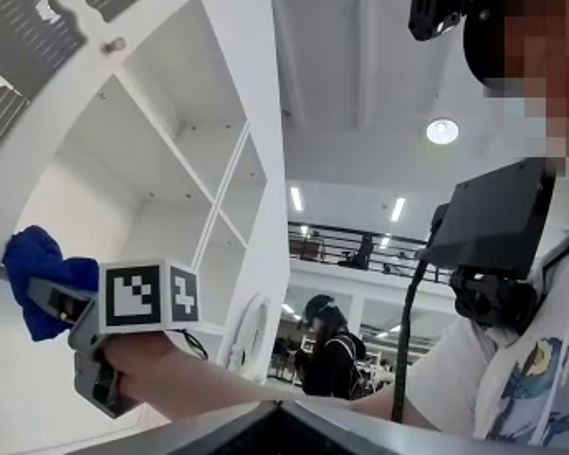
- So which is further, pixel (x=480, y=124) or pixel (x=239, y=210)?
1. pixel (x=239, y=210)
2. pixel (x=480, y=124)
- 2. pixel (x=480, y=124)
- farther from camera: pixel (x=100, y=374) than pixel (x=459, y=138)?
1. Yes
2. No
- 2. No
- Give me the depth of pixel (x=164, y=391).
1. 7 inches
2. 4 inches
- 1. 7 inches
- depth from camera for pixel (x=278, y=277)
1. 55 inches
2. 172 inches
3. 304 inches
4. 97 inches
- 4. 97 inches
